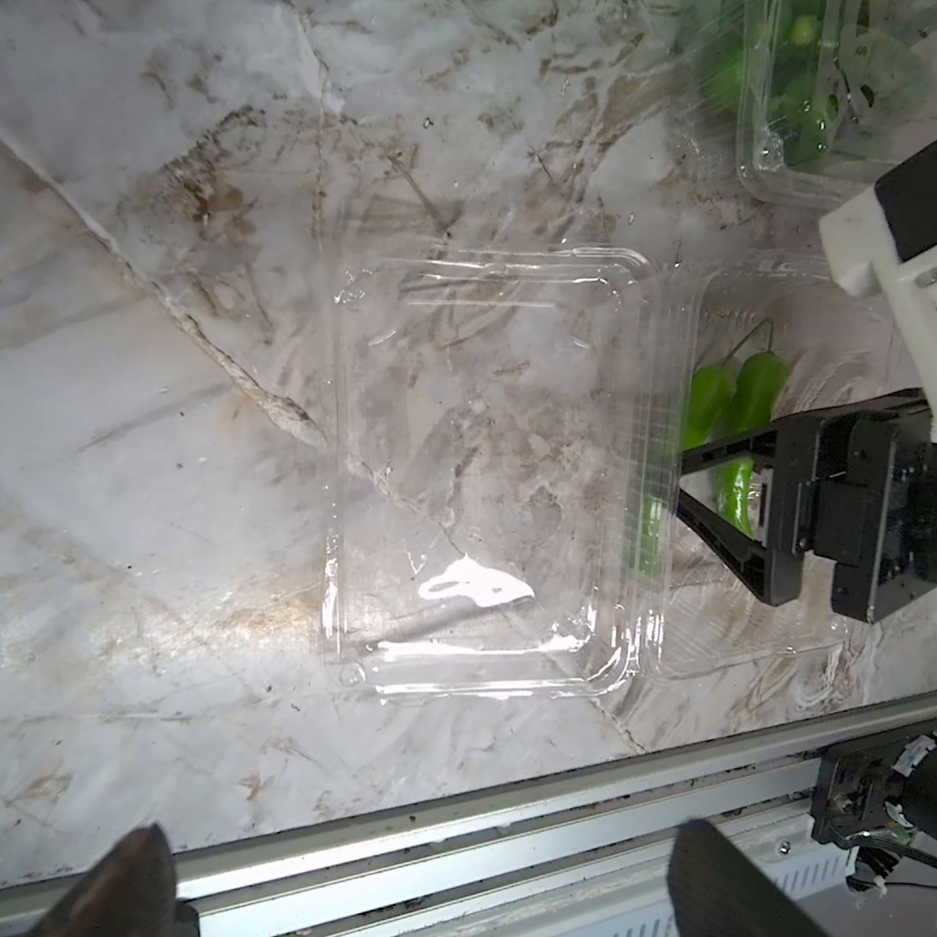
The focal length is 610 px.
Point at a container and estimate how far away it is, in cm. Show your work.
Location: (511, 374)
Opposite edges: (500, 696), (515, 254)
Apparent size = sqrt((515 - 500)^2 + (696 - 254)^2) = 442 px
Real size ≈ 19.5 cm
Depth = focal length * real size / apparent size = 610 * 19.5 / 442 = 26.9 cm
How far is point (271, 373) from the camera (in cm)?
23.4
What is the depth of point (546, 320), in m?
0.274
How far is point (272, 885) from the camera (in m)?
0.283
